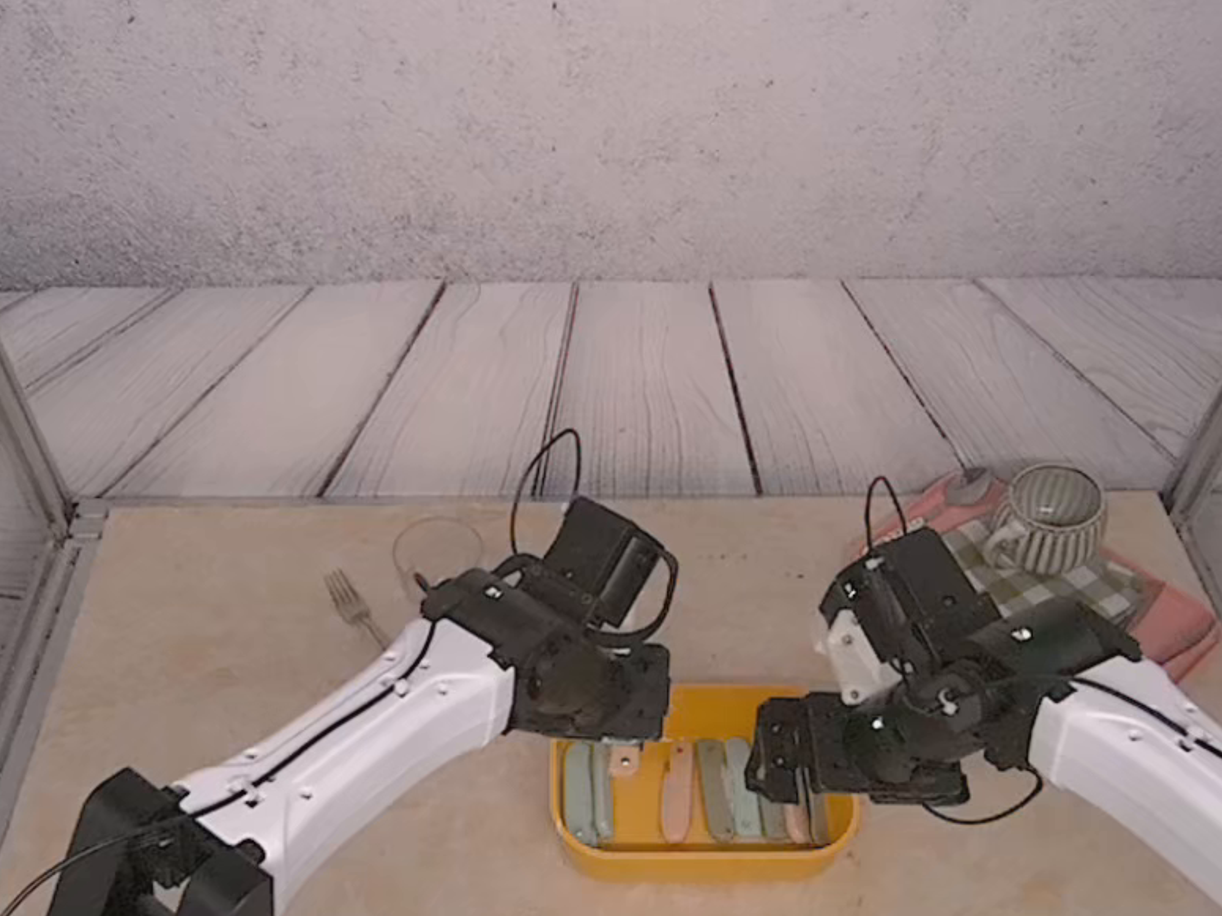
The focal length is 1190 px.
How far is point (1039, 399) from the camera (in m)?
1.188
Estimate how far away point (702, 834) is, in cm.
98.3
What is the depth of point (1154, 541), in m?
1.216
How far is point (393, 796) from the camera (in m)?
0.576
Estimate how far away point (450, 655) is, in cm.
60.8
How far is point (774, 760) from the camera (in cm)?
75.4
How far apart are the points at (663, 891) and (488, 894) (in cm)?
14.1
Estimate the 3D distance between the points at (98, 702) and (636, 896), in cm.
52.0
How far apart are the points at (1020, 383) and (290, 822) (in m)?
0.927
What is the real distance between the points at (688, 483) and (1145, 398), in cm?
46.1
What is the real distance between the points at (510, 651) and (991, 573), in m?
0.686
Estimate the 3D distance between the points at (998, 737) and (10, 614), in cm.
98.5
